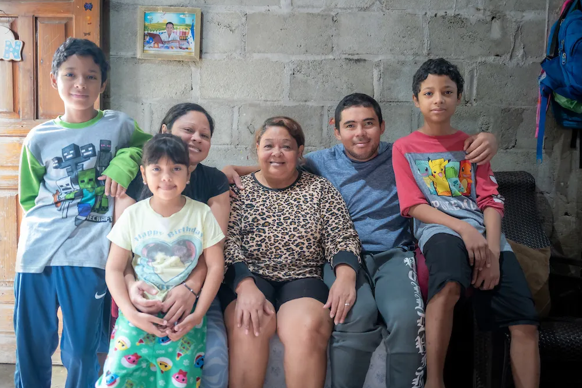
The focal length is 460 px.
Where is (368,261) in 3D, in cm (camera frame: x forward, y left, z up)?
(185, -31, -27)

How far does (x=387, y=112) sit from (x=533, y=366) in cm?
133

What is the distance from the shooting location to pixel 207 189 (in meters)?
1.71

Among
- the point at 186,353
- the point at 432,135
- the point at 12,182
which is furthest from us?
the point at 12,182

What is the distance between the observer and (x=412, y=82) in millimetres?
2186

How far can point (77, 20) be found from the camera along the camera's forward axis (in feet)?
7.14

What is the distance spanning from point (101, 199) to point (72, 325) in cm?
44

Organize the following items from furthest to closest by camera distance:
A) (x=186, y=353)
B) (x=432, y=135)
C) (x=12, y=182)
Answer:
1. (x=12, y=182)
2. (x=432, y=135)
3. (x=186, y=353)

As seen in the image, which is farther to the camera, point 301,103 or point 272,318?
point 301,103

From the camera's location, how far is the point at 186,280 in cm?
149

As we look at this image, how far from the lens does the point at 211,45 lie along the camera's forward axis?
2.33m

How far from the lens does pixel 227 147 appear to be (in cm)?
240

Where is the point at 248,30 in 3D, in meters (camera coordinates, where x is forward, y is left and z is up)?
(2.33, 0.22, 0.85)

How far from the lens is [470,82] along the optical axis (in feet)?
7.92

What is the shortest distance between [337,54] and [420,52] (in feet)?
1.41

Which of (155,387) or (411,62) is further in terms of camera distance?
(411,62)

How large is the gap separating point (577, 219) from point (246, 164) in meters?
1.80

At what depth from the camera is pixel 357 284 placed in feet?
5.55

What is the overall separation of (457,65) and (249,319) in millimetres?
1710

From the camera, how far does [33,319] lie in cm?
154

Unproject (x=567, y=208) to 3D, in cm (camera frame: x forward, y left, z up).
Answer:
(252, -148, -7)

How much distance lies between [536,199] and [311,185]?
1.30m

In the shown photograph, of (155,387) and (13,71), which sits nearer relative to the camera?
(155,387)
